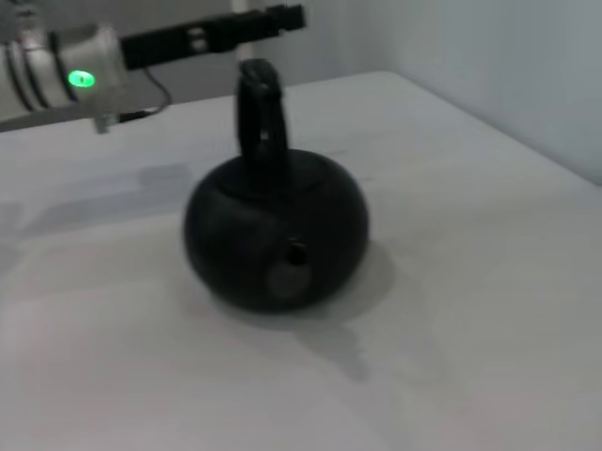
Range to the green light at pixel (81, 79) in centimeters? 42.9 cm
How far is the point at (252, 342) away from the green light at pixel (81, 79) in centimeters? 23.6 cm
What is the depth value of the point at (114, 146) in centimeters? 67.3 cm
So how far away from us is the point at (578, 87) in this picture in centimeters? 52.0 cm
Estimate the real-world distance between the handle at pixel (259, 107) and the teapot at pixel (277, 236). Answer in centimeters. 7.8 cm
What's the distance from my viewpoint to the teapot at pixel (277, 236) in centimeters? 34.8 cm
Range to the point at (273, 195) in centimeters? 35.6 cm
